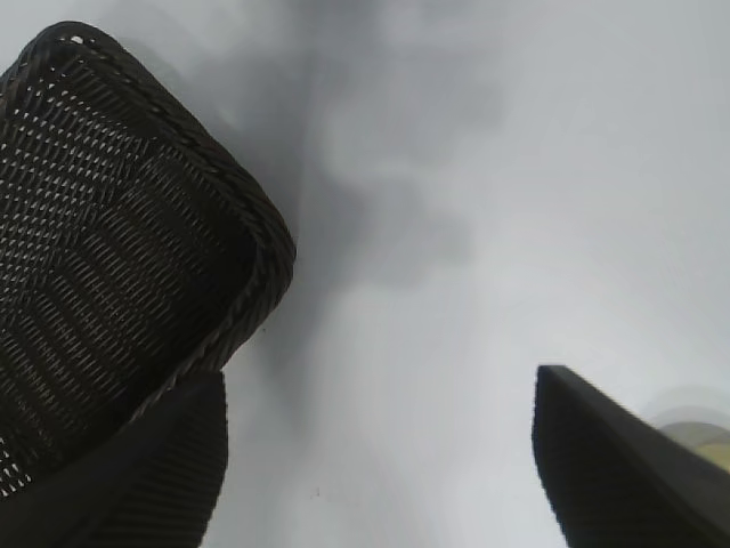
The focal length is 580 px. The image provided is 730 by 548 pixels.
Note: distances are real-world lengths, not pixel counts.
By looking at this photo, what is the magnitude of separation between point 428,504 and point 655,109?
262 millimetres

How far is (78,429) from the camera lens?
15.50 inches

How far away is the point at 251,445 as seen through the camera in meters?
0.367

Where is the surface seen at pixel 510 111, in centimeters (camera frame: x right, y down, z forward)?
(8.6, -9.2, 35.8)

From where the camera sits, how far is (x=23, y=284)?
39.6cm

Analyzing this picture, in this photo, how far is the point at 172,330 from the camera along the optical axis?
384 millimetres

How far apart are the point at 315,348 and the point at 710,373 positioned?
0.221 metres

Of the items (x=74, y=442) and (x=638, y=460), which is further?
(x=74, y=442)

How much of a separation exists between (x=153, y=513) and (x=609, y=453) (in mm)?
68

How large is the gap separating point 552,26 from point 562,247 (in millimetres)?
137

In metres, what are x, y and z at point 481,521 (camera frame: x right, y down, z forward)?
(0.063, 0.145, 0.330)

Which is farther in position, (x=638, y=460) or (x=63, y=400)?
(x=63, y=400)

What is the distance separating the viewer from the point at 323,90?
390 mm

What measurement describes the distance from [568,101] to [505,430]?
197 mm

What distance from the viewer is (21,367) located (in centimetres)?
39.7

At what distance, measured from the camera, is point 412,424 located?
346 mm

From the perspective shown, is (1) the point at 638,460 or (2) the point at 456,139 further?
(2) the point at 456,139

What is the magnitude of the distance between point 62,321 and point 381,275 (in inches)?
8.72

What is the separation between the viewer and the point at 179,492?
0.315 ft

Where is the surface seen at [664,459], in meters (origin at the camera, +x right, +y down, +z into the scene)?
(0.041, 0.028, 0.083)

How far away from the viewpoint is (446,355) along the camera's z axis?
1.138 ft
